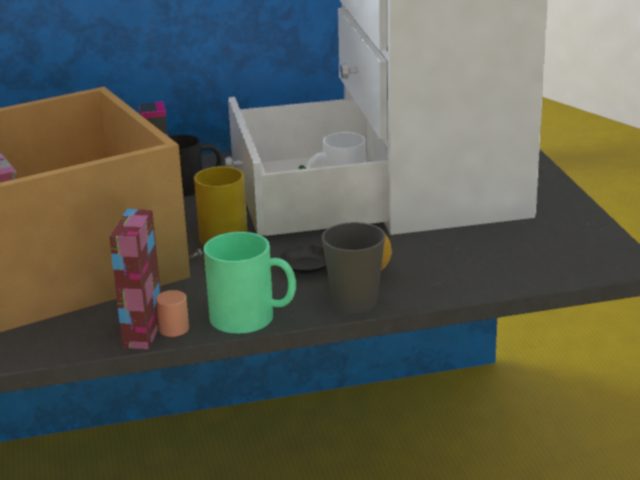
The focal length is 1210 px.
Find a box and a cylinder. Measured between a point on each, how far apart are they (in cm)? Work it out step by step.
Box: pixel (136, 277), depth ≈ 162.3 cm
Cylinder: pixel (172, 313), depth ≈ 168.3 cm
Difference in the image plane ≈ 6.6 cm
Depth difference = 168.3 - 162.3 = 6.0 cm
Distance = √(difference in the image plane² + depth difference²) = √(6.6² + 6.0²) = 8.9 cm
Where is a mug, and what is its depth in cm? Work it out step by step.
Location: (220, 202)
Edge pixels: (197, 207), (245, 203)
Apparent span = √((245 - 197)² + (207 - 203)²) = 48 px
Real span ≈ 7.6 cm
Depth = focal length · real span / apparent span = 1210 · 7.6 / 48 = 191.6 cm
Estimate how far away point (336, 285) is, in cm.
173.0
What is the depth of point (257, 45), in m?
2.259
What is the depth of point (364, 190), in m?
1.945
